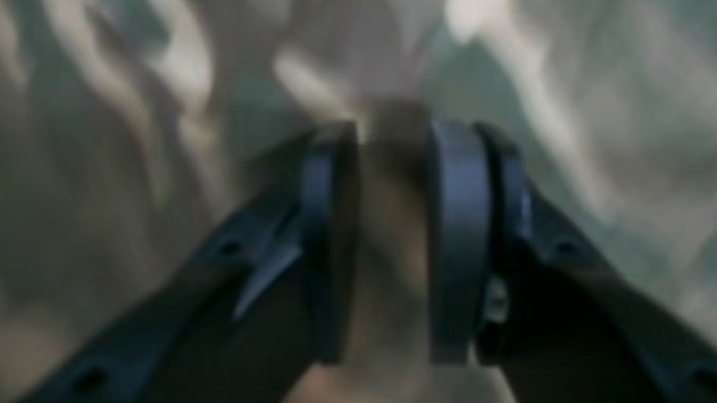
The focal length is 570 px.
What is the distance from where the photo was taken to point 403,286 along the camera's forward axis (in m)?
0.121

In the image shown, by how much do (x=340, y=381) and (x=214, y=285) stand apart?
2.34 inches

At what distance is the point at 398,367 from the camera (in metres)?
0.125

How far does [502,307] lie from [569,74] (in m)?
0.052

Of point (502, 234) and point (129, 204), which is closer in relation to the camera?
point (502, 234)

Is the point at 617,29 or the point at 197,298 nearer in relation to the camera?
the point at 197,298

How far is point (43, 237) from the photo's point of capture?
0.126 metres

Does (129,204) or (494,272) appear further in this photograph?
(129,204)

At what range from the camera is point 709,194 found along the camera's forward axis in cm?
11.3

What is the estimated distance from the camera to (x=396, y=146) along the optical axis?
117 millimetres

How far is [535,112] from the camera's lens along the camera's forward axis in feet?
0.373

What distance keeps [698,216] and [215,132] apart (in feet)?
0.339

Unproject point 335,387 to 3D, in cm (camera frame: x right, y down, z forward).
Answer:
(-0.5, 4.1, 12.7)

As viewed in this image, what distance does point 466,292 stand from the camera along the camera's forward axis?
88 mm

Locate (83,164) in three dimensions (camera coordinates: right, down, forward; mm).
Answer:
(-57, -8, 123)

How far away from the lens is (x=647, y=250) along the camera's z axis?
0.380 ft

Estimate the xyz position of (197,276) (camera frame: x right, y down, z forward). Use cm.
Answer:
(-2.2, 1.0, 7.9)

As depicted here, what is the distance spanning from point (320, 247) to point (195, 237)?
48mm

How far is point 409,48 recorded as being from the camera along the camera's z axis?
0.114 meters

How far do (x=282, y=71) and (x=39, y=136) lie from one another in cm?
5.2

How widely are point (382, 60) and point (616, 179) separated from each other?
0.055 metres
